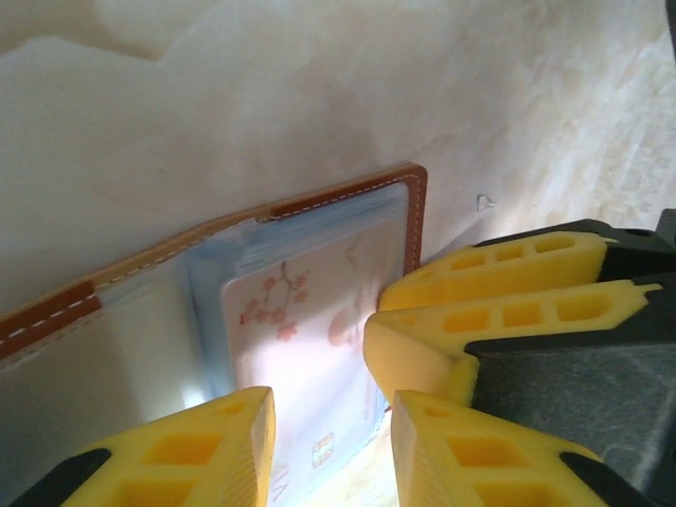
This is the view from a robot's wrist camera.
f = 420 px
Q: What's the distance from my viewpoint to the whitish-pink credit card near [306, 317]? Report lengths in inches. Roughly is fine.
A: 4 in
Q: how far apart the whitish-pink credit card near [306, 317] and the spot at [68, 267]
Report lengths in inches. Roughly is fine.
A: 2 in
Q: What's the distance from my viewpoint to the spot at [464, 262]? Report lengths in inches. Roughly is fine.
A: 5 in
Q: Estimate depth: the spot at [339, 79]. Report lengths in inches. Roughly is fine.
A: 4 in
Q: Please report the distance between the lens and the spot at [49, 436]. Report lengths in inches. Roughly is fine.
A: 3 in
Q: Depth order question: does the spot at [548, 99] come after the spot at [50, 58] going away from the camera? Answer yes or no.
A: yes
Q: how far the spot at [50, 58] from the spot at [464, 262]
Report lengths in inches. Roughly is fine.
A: 4 in
